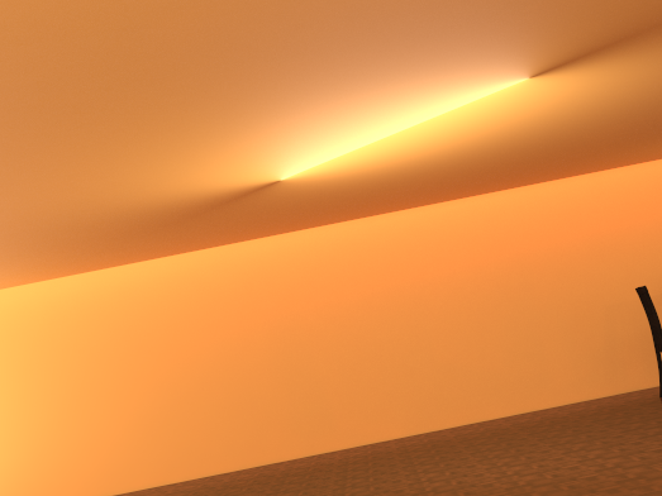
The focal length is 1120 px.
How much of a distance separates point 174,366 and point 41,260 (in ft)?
6.14

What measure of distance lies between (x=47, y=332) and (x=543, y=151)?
14.0 ft

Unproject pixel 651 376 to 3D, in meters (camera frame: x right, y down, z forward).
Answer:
(2.53, 1.01, 8.73)

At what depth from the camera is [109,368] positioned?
8859 millimetres

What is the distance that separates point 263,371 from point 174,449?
0.94m

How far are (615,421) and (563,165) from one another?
6.03ft

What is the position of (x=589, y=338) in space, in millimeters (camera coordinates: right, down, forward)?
(2041, 713, 8768)

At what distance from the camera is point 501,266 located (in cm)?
884

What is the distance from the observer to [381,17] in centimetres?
337

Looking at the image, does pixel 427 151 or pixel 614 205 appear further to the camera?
pixel 614 205

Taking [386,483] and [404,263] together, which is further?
[404,263]

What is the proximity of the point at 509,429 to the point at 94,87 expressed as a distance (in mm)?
4929

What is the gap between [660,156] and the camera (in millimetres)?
8242

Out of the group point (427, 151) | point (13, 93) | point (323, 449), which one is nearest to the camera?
point (13, 93)

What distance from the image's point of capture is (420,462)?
6.80 metres

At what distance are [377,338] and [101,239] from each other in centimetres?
270

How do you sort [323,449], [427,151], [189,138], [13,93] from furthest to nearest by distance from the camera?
[323,449]
[427,151]
[189,138]
[13,93]

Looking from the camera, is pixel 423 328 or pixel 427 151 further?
pixel 423 328

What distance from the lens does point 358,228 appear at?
29.2 feet

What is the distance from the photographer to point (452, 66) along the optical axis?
4162 millimetres

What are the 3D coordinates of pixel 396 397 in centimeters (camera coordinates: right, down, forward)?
(52, 118, 877)

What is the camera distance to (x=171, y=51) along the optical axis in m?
3.31

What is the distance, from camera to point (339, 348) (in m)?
8.82
